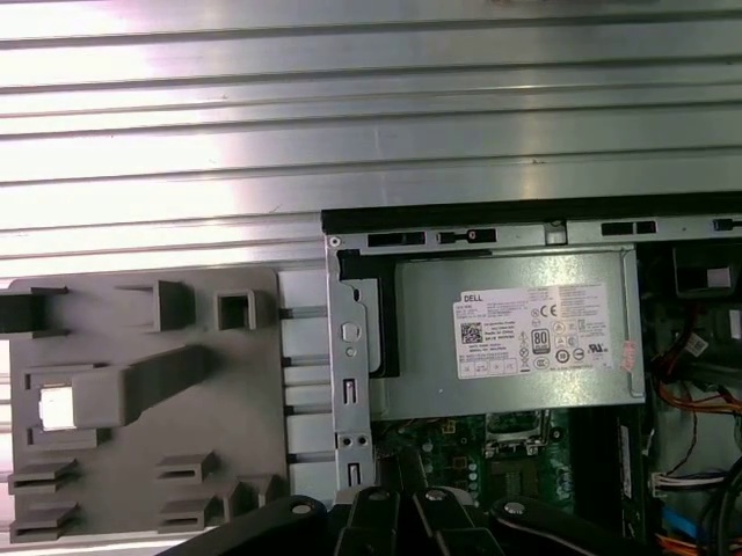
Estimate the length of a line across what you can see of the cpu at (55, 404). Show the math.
Physical size ≈ 3.4 cm
Endpoints: (53, 386), (59, 429)
Size in pixels = √((59 - 53)² + (429 - 386)²) = 43 px
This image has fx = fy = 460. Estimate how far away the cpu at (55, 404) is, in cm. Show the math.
Distance from the camera = focal length × physical size / size in pixels = 460 × 3.4 / 43 = 36.4 cm
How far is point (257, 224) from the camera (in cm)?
38.3
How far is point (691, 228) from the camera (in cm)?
21.9
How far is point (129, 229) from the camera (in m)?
0.38
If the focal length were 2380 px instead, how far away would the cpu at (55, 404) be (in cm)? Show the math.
Distance from the camera = focal length × physical size / size in pixels = 2380 × 3.4 / 43 = 188.2 cm
